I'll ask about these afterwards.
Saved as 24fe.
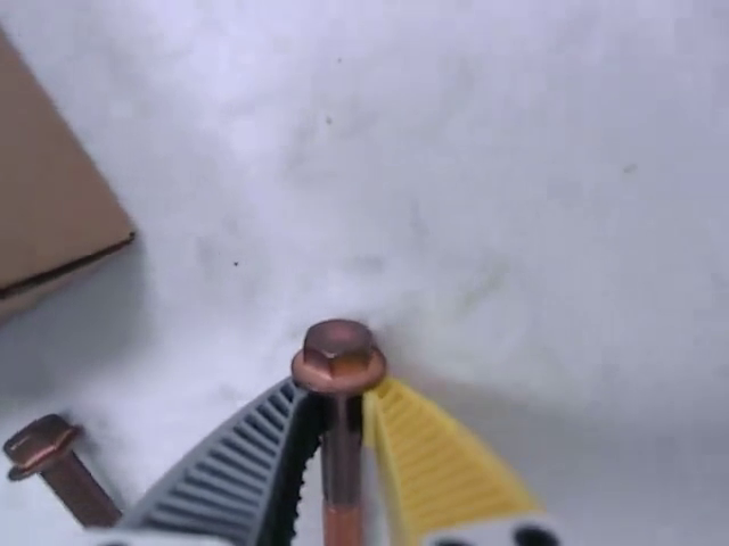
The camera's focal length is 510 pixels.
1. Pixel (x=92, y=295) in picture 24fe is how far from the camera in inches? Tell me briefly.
Looks like 5.3 inches.
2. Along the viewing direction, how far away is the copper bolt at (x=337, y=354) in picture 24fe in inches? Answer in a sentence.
The copper bolt at (x=337, y=354) in picture 24fe sits about 4.1 inches away.
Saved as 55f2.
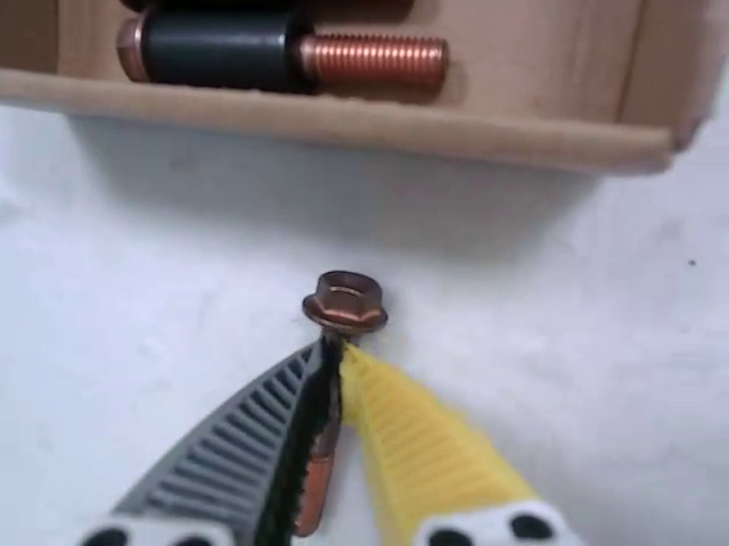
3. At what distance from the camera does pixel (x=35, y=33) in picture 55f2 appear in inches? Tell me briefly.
Around 5.2 inches.
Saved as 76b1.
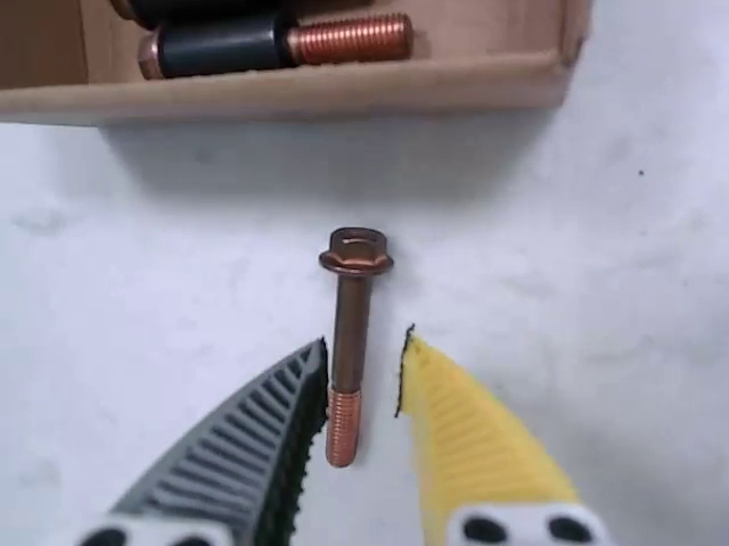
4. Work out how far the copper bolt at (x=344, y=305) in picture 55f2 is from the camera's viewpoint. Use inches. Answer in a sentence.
That's 4.5 inches.
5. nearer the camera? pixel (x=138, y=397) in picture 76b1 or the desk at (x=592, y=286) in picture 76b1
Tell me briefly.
Going with the desk at (x=592, y=286) in picture 76b1.
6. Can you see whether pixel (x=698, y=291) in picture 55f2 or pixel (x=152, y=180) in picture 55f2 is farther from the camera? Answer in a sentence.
The more distant is pixel (x=152, y=180) in picture 55f2.
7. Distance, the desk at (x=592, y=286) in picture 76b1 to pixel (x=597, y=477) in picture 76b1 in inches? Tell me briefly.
Just about 2.1 inches.
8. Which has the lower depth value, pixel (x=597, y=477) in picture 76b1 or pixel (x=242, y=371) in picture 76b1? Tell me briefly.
Should be pixel (x=597, y=477) in picture 76b1.
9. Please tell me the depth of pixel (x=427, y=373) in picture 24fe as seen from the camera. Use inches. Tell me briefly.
Approximately 4.8 inches.
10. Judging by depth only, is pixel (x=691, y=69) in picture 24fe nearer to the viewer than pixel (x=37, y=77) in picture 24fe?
yep
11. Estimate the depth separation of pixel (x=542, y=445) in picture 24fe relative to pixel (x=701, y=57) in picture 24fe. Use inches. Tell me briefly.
About 1.4 inches.
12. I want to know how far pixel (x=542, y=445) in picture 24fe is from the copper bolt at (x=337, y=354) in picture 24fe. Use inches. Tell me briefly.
Around 2.2 inches, point to point.
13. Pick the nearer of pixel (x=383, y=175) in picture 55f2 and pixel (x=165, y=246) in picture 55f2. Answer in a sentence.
I'd say pixel (x=383, y=175) in picture 55f2.
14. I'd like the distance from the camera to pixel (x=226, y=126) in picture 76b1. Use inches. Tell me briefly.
Somewhere near 6.4 inches.
